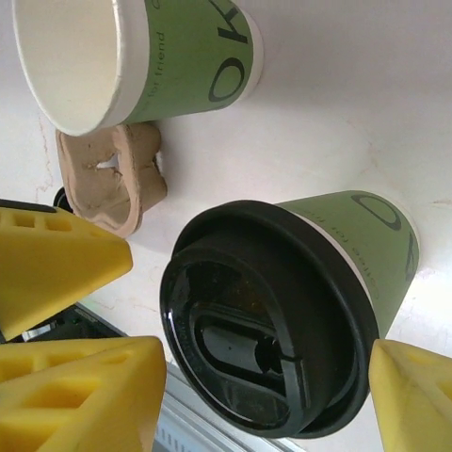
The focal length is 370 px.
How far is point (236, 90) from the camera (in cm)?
22.1
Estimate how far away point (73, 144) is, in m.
0.311
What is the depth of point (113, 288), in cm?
41.2
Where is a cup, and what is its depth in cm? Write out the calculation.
Pixel: (106, 63)
Endpoints: (24, 67), (261, 67)
Span in the image = 261 - 24 = 237 px
Physical span ≈ 12.7 cm
Depth = focal length · physical span / span in the image = 370 · 12.7 / 237 = 19.8 cm
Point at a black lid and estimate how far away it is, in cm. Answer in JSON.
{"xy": [269, 320], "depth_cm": 10.6}
